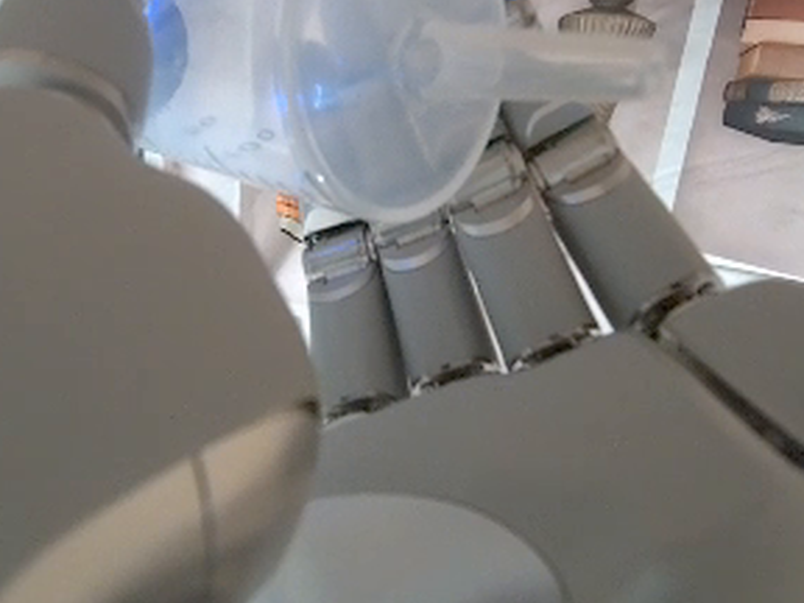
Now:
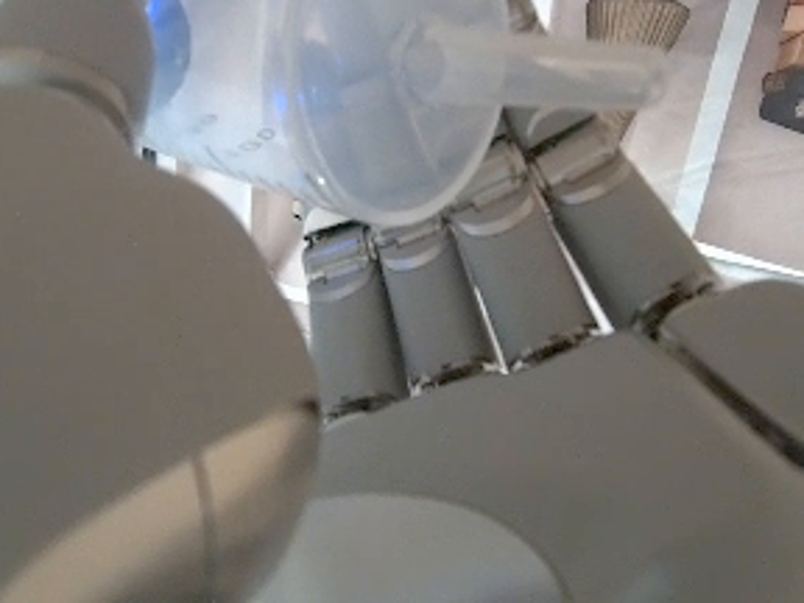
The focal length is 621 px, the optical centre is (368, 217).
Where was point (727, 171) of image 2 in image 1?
[695, 176]
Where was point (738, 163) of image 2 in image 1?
[705, 168]
